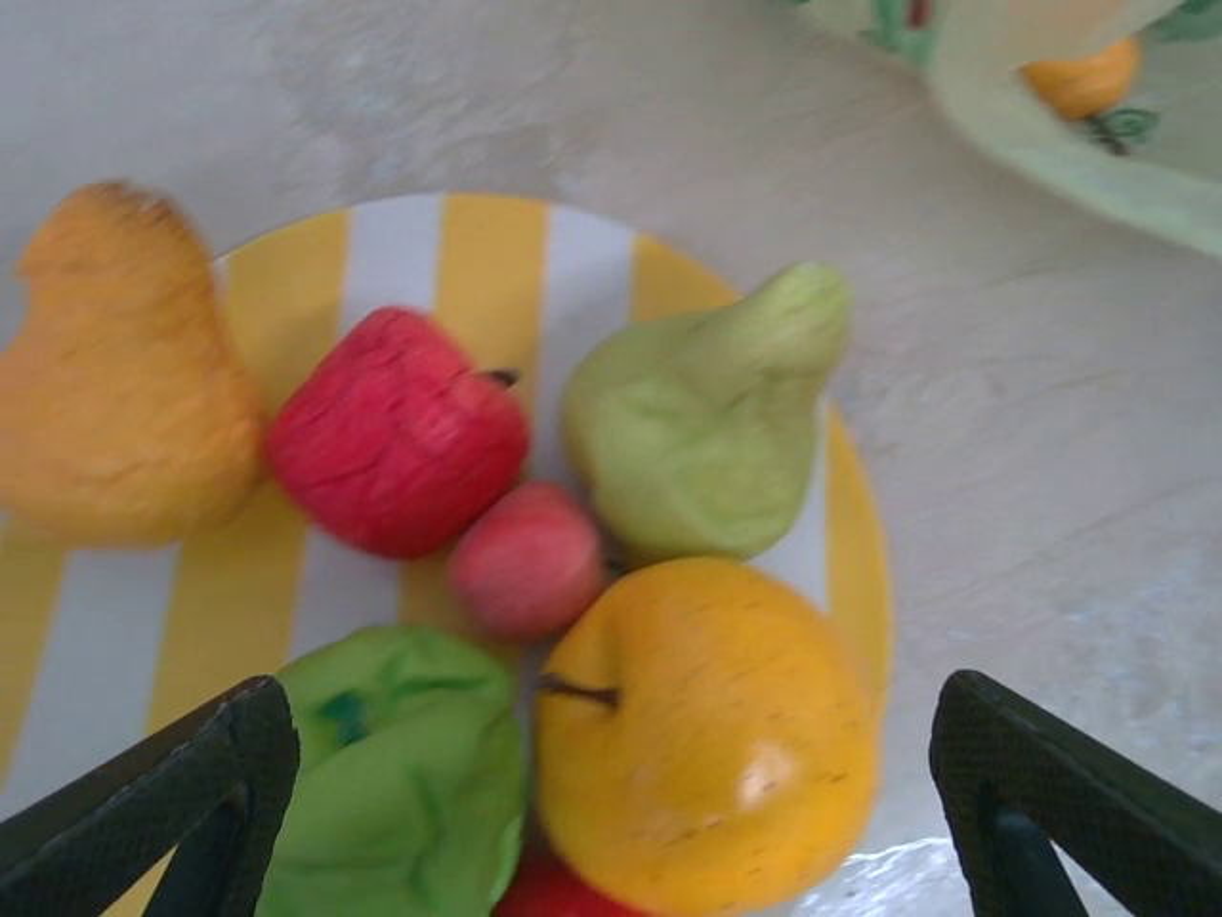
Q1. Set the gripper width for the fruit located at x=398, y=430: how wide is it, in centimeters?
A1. 5.3 centimeters.

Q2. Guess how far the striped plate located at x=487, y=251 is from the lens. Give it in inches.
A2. 9.6 inches.

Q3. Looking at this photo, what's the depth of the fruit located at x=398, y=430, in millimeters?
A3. 171 millimeters.

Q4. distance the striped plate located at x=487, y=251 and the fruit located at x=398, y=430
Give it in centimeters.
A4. 9.6 centimeters.

